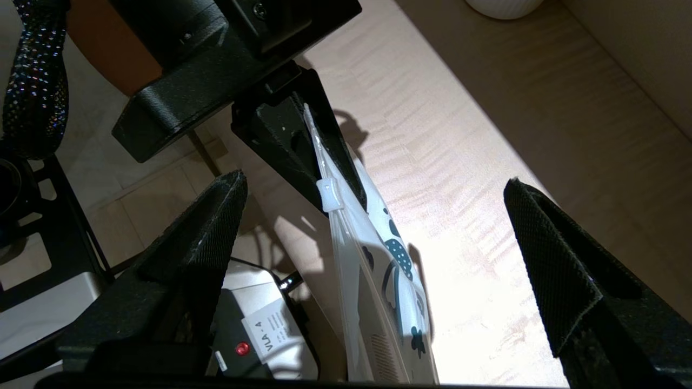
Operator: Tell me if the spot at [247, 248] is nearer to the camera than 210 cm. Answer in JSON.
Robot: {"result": true}
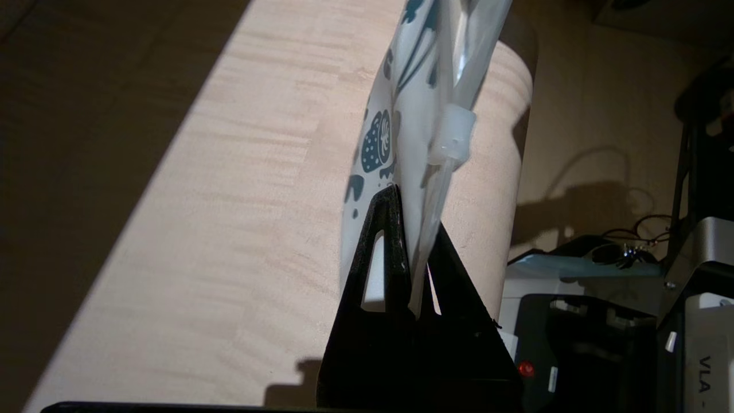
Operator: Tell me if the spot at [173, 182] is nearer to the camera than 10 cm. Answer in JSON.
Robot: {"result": false}
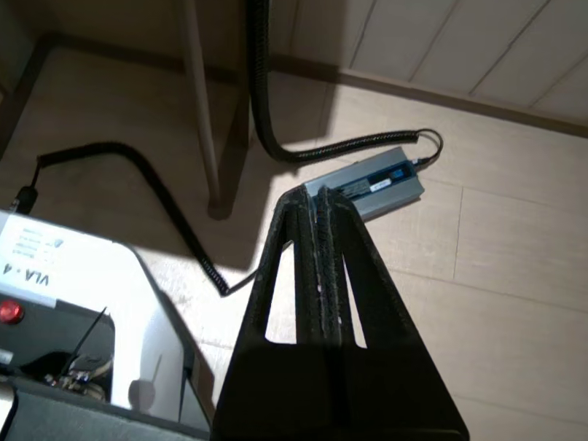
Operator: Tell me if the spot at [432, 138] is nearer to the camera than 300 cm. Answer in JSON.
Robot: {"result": true}
